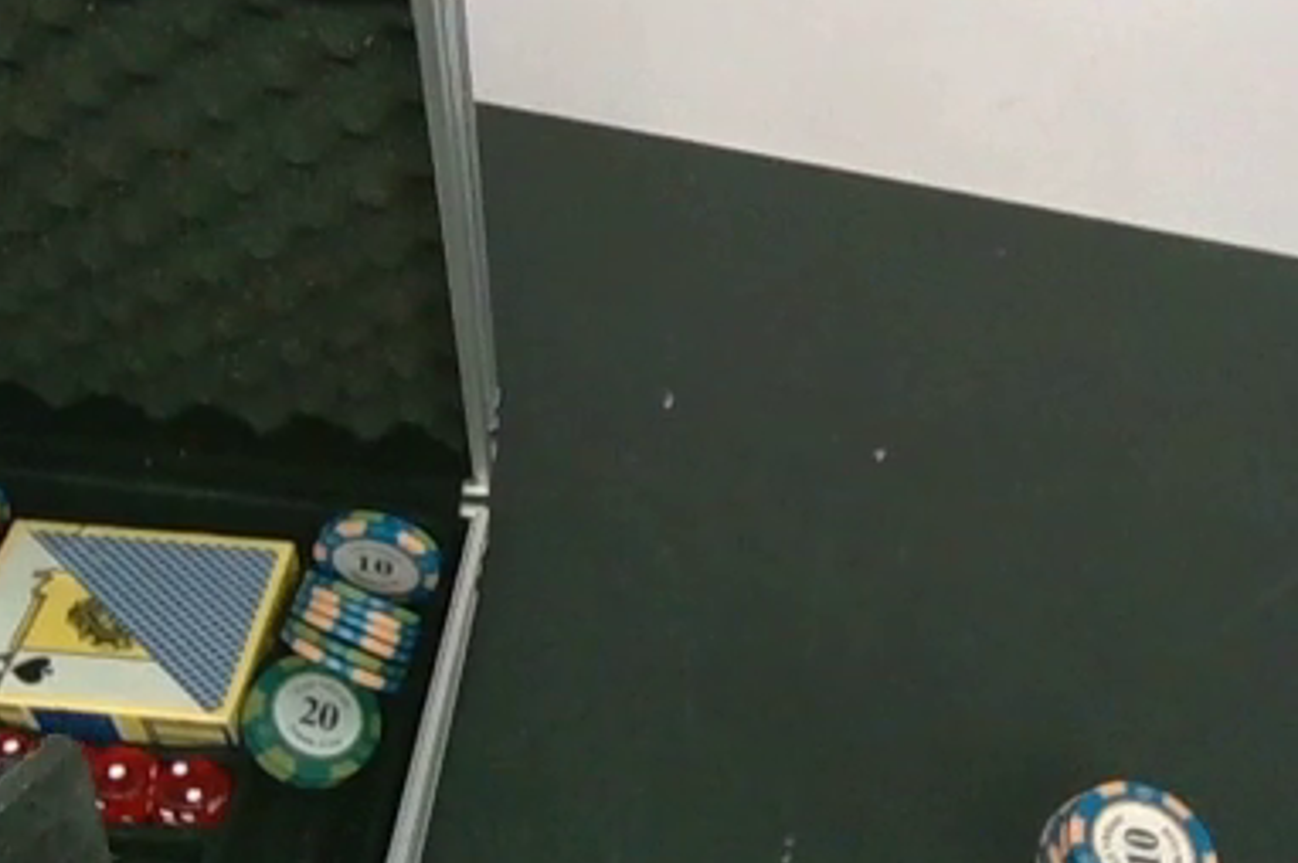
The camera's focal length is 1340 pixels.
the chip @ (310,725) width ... 3.8 centimeters
